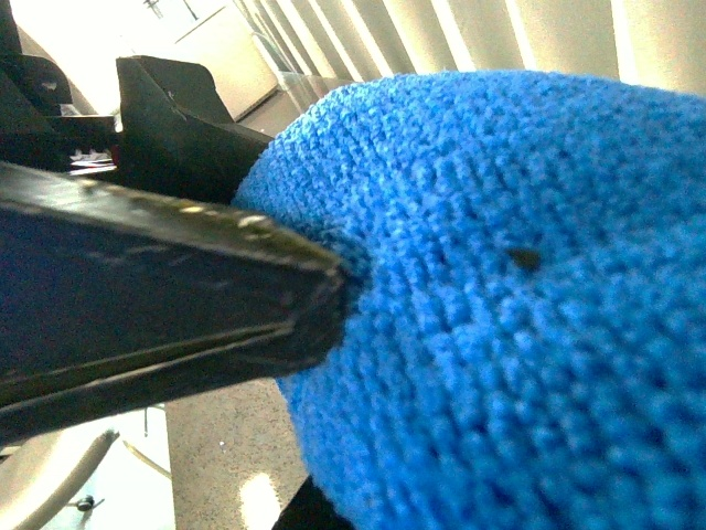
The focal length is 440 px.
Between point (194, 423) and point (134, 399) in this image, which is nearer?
point (134, 399)

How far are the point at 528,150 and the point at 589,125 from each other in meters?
0.011

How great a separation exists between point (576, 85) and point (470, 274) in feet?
0.130

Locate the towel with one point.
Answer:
(517, 299)

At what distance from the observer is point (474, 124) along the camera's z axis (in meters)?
0.071

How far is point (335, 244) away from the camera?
0.230ft

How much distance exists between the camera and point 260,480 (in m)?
0.424

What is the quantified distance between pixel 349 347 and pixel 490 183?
0.106ft

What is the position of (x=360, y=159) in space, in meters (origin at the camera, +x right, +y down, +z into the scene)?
(0.001, -0.019, 0.076)

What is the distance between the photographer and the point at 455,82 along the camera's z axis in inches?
3.08

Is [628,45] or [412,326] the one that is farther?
[628,45]

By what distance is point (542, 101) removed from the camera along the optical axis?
0.071 meters

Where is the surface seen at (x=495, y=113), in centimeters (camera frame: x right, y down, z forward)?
(2.3, -2.6, 7.1)

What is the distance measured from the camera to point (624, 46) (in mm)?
468

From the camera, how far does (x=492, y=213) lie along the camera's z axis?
0.064m

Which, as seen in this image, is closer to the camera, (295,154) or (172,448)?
(295,154)

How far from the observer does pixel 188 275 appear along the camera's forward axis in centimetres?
6.0

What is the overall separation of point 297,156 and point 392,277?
0.034m
